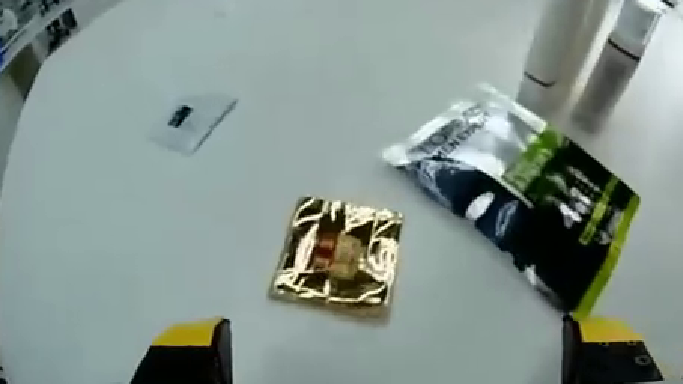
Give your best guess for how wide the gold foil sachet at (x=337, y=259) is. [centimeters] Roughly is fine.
approx. 6 cm
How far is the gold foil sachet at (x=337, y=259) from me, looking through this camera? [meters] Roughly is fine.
approx. 0.16 m
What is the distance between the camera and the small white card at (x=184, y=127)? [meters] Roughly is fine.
approx. 0.22 m
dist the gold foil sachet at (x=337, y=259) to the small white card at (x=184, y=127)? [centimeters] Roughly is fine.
approx. 18 cm
